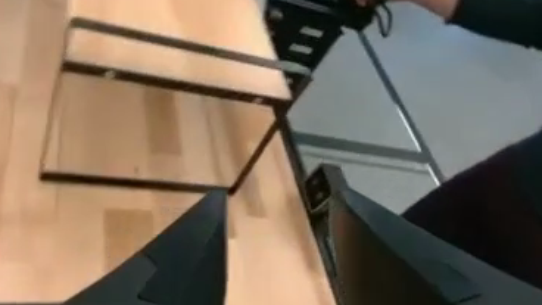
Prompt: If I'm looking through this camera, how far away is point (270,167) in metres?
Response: 0.584

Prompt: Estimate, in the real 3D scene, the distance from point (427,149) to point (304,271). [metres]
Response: 1.952

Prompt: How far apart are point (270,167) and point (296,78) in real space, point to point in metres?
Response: 0.152

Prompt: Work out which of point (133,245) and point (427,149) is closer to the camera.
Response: point (133,245)

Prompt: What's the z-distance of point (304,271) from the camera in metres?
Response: 0.508

